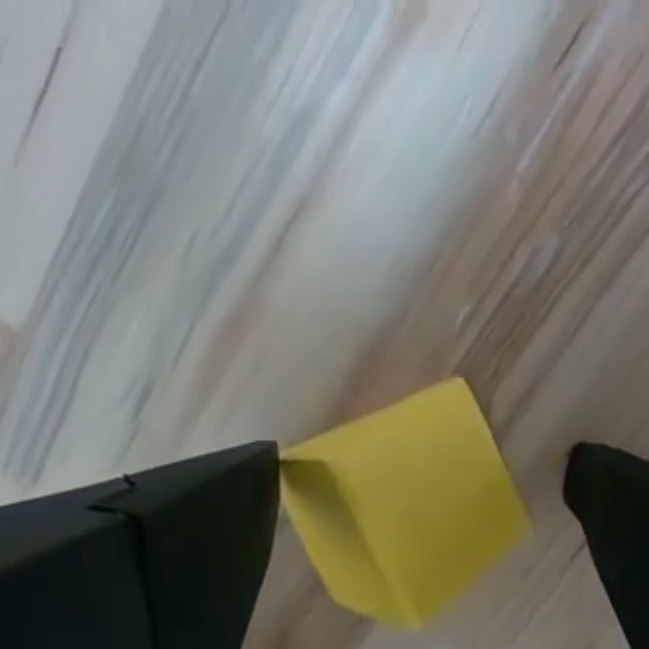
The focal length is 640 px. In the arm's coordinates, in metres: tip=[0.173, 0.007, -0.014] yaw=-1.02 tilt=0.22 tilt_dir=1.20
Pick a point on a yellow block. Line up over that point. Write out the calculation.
Yellow block: at (404, 500)
Going straight down, the gripper lands at: (431, 471)
Offset right in the picture ~ -0.004 m
Offset up in the picture ~ -0.005 m
Picture right, in the arm's axes = (cos(yaw), sin(yaw)) = (cos(-1.02), sin(-1.02)) = (0.523, -0.852)
Picture up, in the arm's axes = (-sin(yaw), cos(yaw)) = (0.852, 0.523)
Move = offset right * picture right + offset up * picture up = -0.004 * (0.523, -0.852) + (-0.005) * (0.852, 0.523) = (-0.006, 0.001) m
Target = tip + move = (0.173, 0.007) + (-0.006, 0.001) = (0.167, 0.008) m
Distance to move = sqrt((-0.006)**2 + 0.001**2) = 0.006 m
Already lined up (within 0.02 m)? 0.006 < 0.02, so yes
